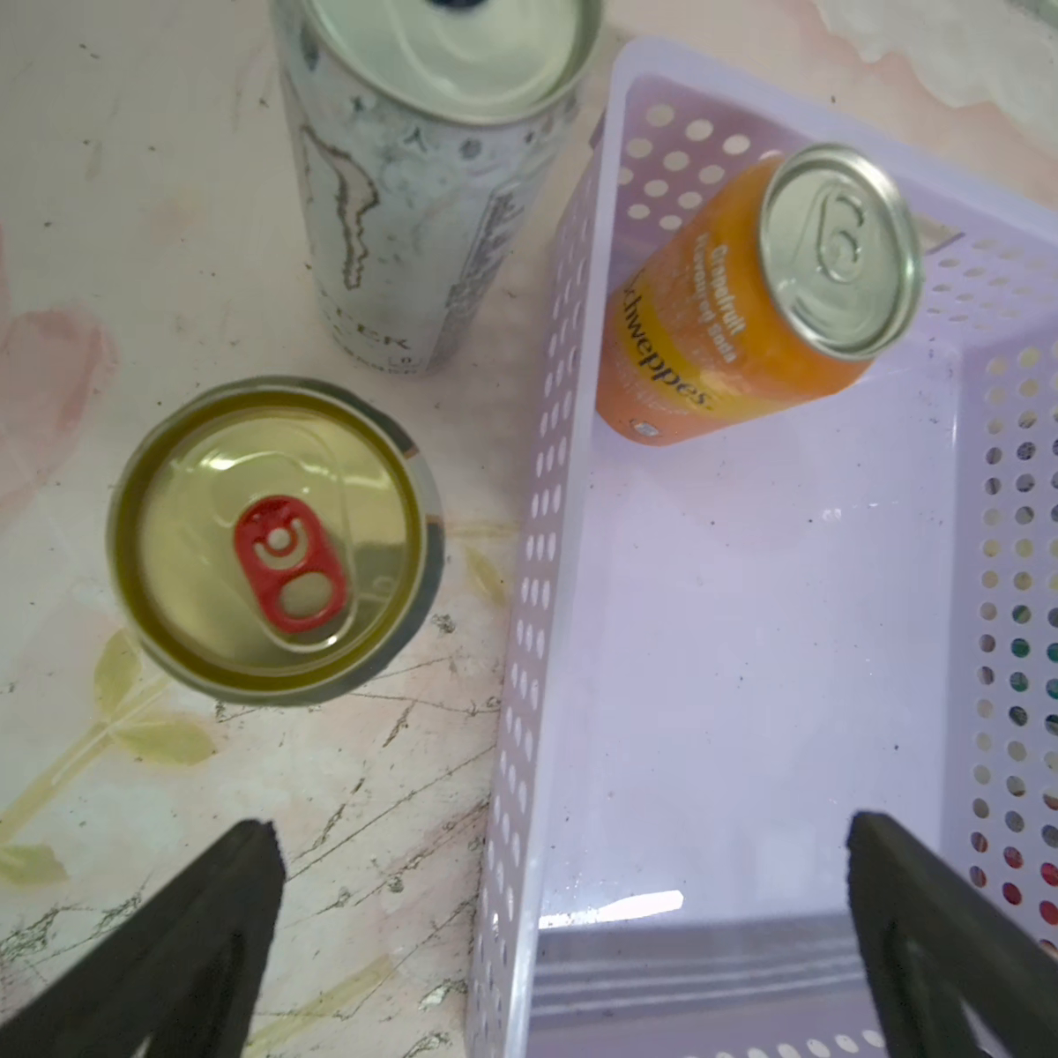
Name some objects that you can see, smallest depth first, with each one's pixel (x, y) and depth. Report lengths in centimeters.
- silver can: [424, 134]; 9.8 cm
- gold can: [272, 540]; 11.2 cm
- orange soda can: [785, 287]; 15.3 cm

